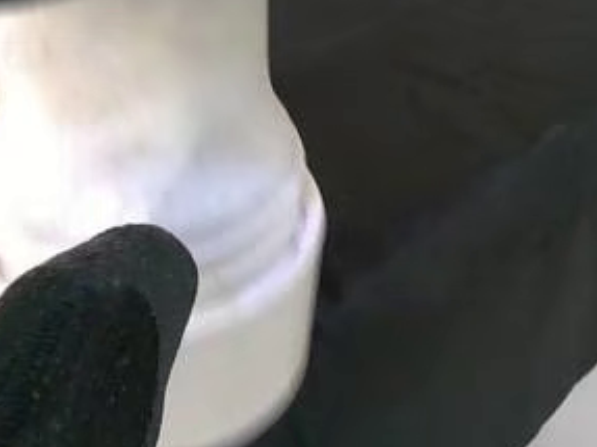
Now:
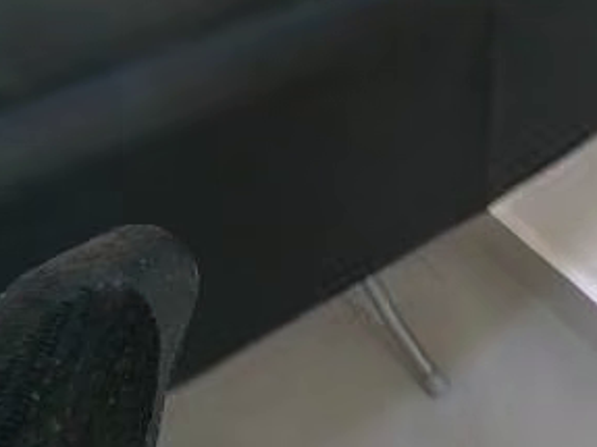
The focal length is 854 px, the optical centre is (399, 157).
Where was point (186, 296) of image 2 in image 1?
on the gripper
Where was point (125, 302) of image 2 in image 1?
on the gripper
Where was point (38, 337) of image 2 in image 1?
on the gripper
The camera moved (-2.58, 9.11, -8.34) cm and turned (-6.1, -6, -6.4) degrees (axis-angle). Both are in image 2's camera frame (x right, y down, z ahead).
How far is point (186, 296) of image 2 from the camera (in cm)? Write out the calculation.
Match in image 1: it moves with the camera, so can't triangulate
Depth ≈ 9.8 cm
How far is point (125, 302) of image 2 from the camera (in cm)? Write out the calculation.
Match in image 1: it moves with the camera, so can't triangulate
Depth ≈ 7.8 cm
